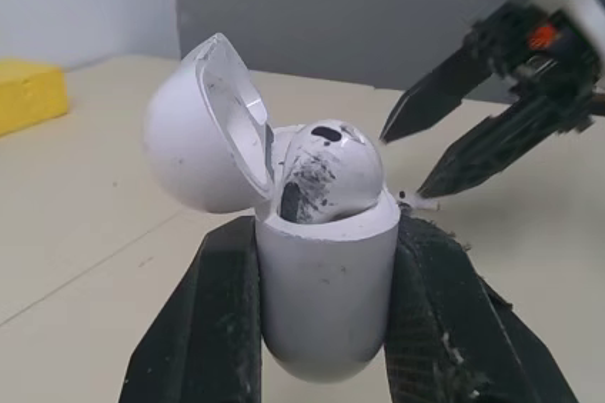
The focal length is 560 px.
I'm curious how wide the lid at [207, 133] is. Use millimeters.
19 mm
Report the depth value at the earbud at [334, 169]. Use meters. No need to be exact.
0.07 m
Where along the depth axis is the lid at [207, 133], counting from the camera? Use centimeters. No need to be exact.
7 cm
